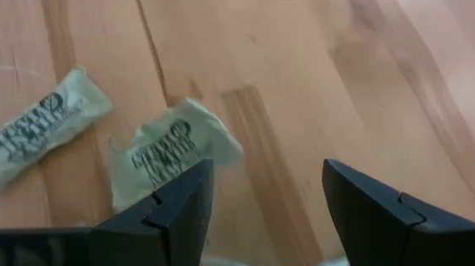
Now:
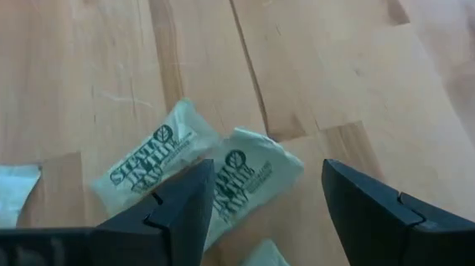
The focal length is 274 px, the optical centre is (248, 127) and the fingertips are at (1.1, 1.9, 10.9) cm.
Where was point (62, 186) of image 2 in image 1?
out of view
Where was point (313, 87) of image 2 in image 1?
[212, 54]
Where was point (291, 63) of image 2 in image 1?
[191, 32]
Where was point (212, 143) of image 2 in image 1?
[105, 110]
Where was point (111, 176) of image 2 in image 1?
out of view
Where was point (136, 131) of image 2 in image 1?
[17, 100]
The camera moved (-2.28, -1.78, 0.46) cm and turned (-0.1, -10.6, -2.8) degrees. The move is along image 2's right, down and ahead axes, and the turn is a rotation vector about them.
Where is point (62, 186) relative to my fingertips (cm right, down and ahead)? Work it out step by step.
Same point in image 1: out of view, so can't triangulate
Depth: about 12.3 cm
Right of the camera: about -8.5 cm
Down from the camera: about 2.7 cm
Offset = (right, down, depth) - fingertips = (-8.5, 2.7, 12.3) - (1.1, 1.9, 10.9) = (-9.6, 0.8, 1.4) cm
Would the fingertips close on that exact spot? no
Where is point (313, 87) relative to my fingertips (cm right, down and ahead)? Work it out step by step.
Same point in image 1: (212, 54)
Lens distortion: small
Without the rotation = (212, 54) rotated by (0.1, 10.6, 2.8) degrees = (266, 53)
Shift in x = 266 - 313 = -47 px
Pixels from centre = 266 - 248 = 18 px
Depth = (focal length * move right - pixels from centre * move ahead) / shift = (274 * (-2.28) - 18 * 0.46) / (-47) = (-624.72 - 8.28) / (-47) = -633 / (-47) = 13.5 cm
Right of the camera = (x - centre x) * depth / focal length = (313 - 248) * 13.5 / 274 = 3.2 cm
Down from the camera = (y - centre y) * depth / focal length = (87 - 127) * 13.5 / 274 = -2.0 cm
Offset = (right, down, depth) - fingertips = (3.2, -2.0, 13.5) - (1.1, 1.9, 10.9) = (2.1, -3.9, 2.6) cm
Would the fingertips close on that exact spot? no
